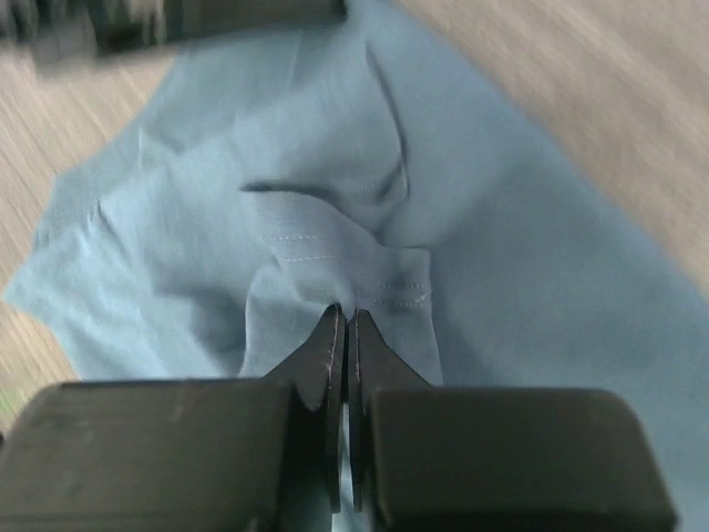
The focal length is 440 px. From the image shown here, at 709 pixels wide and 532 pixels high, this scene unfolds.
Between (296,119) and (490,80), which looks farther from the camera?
(296,119)

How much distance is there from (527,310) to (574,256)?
2.3cm

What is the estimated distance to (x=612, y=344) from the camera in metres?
0.14

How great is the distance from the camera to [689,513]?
0.427 feet

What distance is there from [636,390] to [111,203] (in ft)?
0.76

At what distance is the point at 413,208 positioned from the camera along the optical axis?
15.8 cm

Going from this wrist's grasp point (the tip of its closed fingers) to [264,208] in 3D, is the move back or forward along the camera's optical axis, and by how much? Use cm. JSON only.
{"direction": "forward", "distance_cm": 2.4}

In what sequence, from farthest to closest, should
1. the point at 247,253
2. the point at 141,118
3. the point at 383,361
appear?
the point at 141,118 → the point at 247,253 → the point at 383,361

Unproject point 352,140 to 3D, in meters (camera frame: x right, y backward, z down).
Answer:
(-0.001, -0.164, -0.047)

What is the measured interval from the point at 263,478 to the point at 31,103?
293 mm

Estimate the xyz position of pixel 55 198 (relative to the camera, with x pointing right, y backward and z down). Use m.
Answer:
(-0.163, -0.233, -0.036)

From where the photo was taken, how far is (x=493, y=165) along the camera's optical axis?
5.79 inches

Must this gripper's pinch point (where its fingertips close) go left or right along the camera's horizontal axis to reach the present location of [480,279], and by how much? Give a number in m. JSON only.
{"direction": "right", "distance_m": 0.046}

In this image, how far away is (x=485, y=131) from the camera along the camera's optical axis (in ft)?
0.48

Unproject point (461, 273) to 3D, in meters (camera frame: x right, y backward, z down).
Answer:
(0.037, -0.153, 0.003)

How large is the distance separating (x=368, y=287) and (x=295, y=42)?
0.335ft

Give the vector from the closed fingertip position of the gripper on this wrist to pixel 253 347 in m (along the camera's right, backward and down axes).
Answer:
(-0.036, -0.015, 0.013)

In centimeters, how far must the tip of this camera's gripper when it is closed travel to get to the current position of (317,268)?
2.1

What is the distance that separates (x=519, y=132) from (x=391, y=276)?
65 mm

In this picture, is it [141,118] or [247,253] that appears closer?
[247,253]

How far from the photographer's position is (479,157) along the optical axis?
0.15 meters

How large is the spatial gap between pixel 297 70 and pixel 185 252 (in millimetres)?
92

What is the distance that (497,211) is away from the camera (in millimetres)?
147

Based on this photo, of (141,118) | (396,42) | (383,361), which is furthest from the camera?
(141,118)

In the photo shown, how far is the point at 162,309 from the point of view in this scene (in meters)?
0.20

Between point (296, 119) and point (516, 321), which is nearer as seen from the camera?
point (516, 321)

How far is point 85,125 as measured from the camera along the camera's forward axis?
8.89 inches
